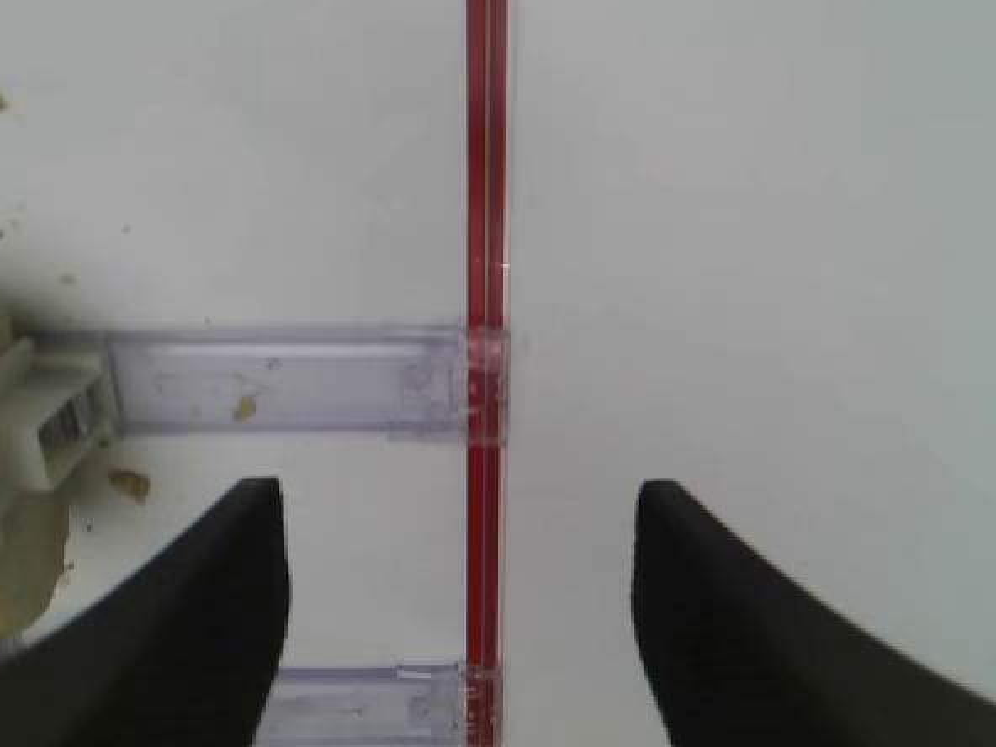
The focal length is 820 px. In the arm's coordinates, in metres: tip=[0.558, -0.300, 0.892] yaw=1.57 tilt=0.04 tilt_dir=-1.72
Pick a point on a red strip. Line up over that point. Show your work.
Red strip: at (488, 192)
Going straight down, the gripper lands at: (477, 276)
Gap right in the picture ≈ 0.003 m
Gap up in the picture ≈ 0.024 m
Picture right, in the arm's axes = (cos(yaw), sin(yaw)) = (cos(1.57), sin(1.57)) = (0.001, 1.000)
Picture up, in the arm's axes = (-sin(yaw), cos(yaw)) = (-1.000, 0.001)
Move = gap right * picture right + gap up * picture up = 0.003 * (0.001, 1.000) + 0.024 * (-1.000, 0.001) = (-0.024, 0.003) m
Goal = tip + move = (0.558, -0.300) + (-0.024, 0.003) = (0.534, -0.297) m
Length of the move = sqrt((-0.024)^2 + 0.003^2) = 0.024 m
Lined up before moving (within 0.02 m)? 0.024 >= 0.02, so no
